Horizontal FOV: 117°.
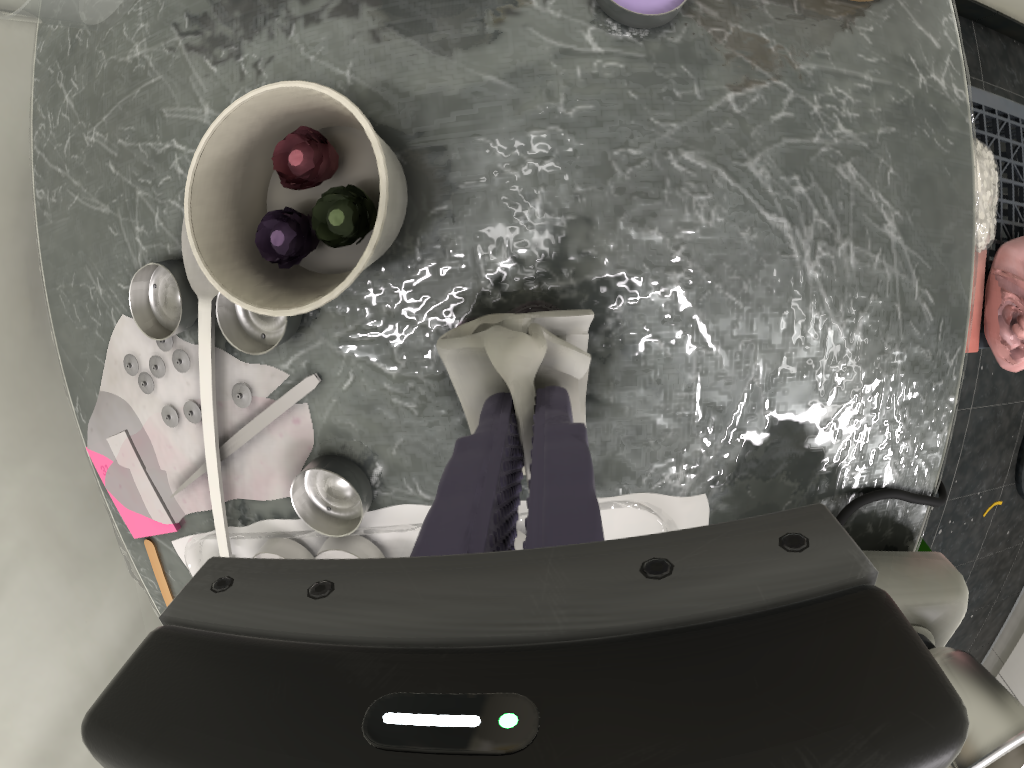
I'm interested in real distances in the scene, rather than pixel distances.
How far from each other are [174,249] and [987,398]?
169.3 cm

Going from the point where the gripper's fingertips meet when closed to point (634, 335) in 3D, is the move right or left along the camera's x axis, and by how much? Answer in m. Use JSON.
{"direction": "right", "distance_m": 0.042}

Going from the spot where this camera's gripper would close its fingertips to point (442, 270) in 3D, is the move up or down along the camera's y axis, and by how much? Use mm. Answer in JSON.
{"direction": "up", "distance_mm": 58}

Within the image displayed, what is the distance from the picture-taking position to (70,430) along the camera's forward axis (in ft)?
2.29

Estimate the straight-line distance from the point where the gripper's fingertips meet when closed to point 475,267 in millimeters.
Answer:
63

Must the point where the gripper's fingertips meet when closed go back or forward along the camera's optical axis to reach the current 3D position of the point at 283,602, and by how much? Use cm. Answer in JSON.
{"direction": "back", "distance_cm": 11.8}

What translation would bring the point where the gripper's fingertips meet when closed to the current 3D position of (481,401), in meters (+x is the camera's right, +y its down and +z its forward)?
(-0.018, -0.007, 0.002)

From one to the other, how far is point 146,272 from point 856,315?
0.33m

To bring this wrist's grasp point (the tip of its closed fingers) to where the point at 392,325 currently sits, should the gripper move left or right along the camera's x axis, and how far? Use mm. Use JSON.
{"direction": "left", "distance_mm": 56}

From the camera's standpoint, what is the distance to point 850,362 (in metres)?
0.19

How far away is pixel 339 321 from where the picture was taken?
203 mm

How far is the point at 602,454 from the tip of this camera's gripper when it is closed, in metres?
0.05

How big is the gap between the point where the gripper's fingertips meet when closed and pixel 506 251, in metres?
0.07

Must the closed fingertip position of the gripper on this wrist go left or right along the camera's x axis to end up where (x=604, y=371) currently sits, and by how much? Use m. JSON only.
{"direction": "right", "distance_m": 0.031}

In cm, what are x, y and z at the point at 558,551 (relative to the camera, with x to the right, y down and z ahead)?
(0.7, 2.5, 7.2)

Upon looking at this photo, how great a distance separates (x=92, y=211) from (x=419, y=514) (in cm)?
24.1

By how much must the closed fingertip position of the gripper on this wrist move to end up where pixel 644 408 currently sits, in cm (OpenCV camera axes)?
(4.9, -0.3, 2.1)

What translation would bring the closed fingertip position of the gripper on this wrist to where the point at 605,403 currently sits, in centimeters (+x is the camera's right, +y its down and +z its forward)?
(3.2, -0.5, 2.2)

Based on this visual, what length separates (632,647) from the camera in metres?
0.05

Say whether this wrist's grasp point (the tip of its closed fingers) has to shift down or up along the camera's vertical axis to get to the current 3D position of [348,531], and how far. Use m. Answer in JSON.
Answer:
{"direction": "down", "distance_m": 0.056}
